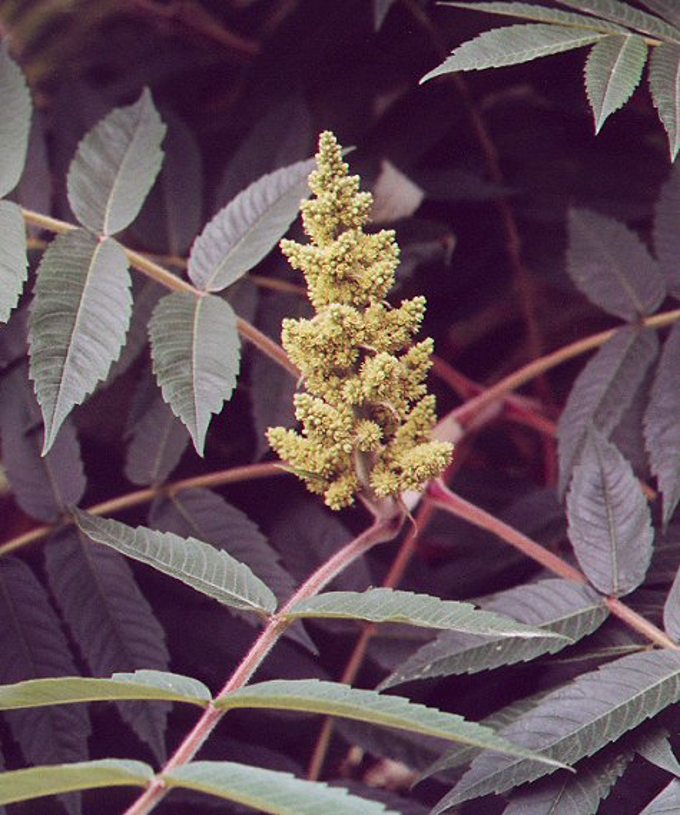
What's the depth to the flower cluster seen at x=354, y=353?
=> 545 millimeters
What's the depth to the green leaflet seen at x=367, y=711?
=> 464 millimeters
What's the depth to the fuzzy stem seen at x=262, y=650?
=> 525 millimeters
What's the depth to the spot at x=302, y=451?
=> 558 millimeters
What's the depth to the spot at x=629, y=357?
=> 675 millimeters
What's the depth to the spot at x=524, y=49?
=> 571 millimeters
